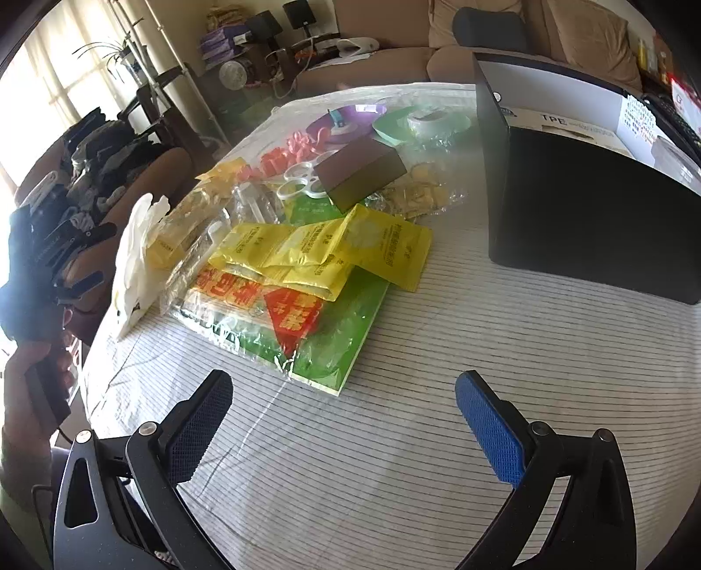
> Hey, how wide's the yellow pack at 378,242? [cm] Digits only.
6.8
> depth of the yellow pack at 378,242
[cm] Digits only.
20.2
